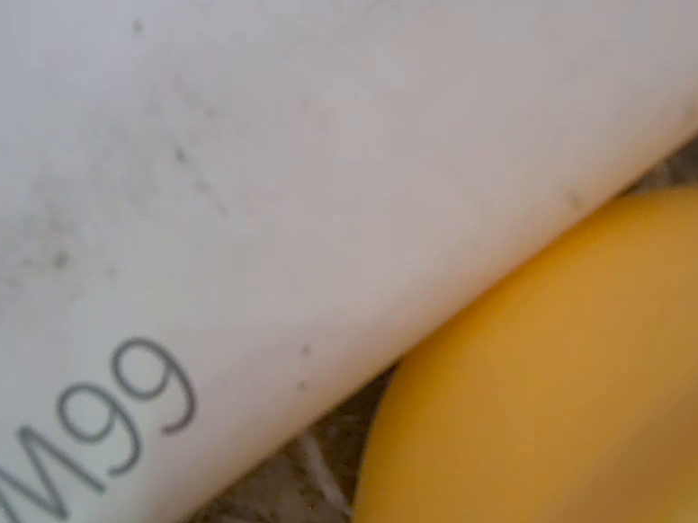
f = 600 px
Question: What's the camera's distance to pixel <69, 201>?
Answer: 5.5 centimetres.

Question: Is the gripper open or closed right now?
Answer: I can't tell, because no gripper jaws can be clearly made out in this view.

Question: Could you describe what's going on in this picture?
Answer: This is a blurry close-up of a pale, smudged object with some dark printed characters near its lower left. A smooth, rounded item sits against it at the lower right. A mottled brown surface shows in the gaps beneath them.

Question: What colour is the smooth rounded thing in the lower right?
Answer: Yellow-orange

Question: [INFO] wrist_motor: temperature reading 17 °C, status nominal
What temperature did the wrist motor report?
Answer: The wrist motor reported 17 °C.

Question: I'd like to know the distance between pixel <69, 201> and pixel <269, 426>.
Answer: 2.9 centimetres.

